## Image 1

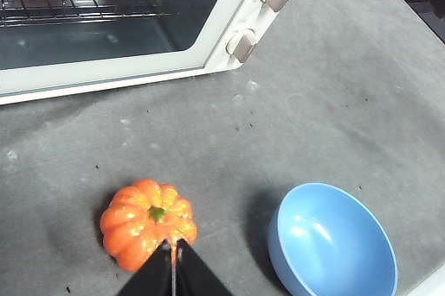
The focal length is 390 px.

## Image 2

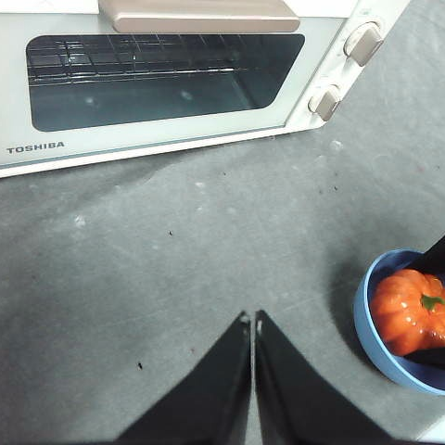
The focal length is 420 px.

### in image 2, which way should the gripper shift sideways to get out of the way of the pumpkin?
left

